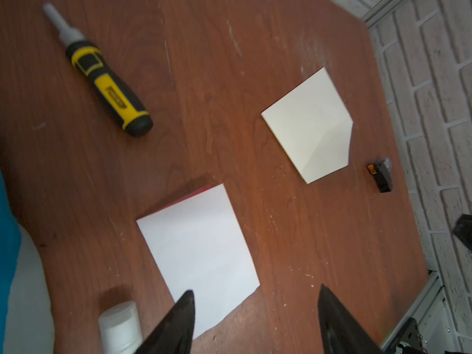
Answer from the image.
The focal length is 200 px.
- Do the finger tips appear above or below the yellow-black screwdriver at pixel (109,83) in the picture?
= below
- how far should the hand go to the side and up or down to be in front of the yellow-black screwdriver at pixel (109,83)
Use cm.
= left 12.7, then up 8.4
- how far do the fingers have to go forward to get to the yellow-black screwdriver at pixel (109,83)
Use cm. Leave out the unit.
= 13.1
